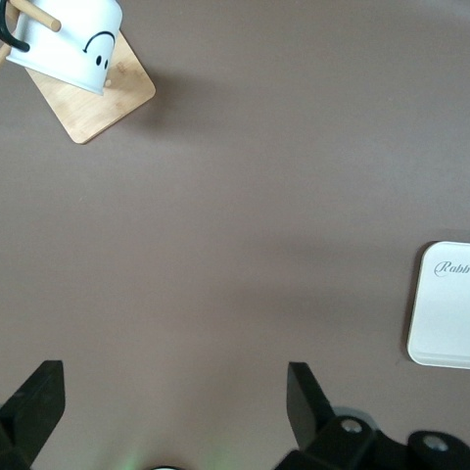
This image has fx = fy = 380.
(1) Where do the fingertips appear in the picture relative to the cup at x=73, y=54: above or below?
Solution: In the picture, the fingertips are below the cup at x=73, y=54.
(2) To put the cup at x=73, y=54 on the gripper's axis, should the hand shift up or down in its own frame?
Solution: In the gripper's own frame, pointing straight at the cup at x=73, y=54 requires the gripper to move up.
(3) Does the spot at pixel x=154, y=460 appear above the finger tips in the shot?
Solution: No.
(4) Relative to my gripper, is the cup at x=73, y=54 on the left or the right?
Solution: For alignment with the cup at x=73, y=54, the direction of travel is left.
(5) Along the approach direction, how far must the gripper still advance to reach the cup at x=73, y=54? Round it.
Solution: For the fingertips to be even with the cup at x=73, y=54, the arm must advance 19 centimeters.
